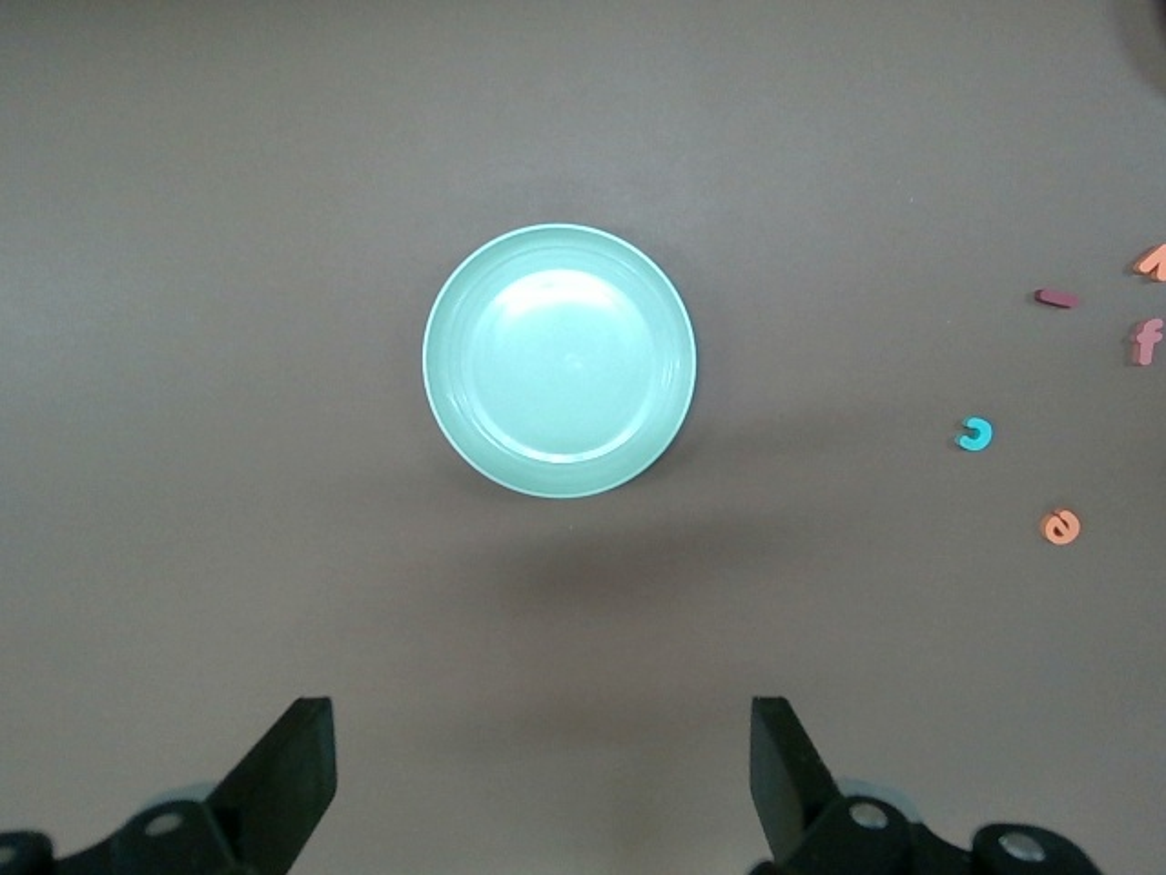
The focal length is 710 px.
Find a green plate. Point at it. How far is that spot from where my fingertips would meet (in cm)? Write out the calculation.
Where the fingertips would meet: pixel (544, 712), depth ≈ 16.4 cm
Green plate: pixel (560, 361), depth ≈ 52.5 cm
Forward = object depth - fingertip depth = 52.5 - 16.4 = 36.1 cm
Right of the fingertips ≈ -1.1 cm
Down from the fingertips ≈ -12.4 cm
Straight-line distance = √(forward² + right² + down²) = √(36.1² + (-1.1)² + (-12.4)²) = 38.2 cm
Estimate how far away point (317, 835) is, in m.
0.61
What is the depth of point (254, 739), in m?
0.60
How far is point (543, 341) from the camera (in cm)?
52.3
